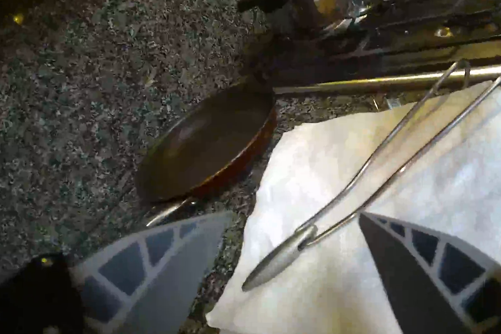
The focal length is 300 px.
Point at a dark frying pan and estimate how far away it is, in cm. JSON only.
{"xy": [210, 146], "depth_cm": 40.6}
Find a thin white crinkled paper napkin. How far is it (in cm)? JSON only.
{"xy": [324, 312], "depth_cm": 14.2}
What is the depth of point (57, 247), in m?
0.374
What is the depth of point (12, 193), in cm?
33.3
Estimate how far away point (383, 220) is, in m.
0.099
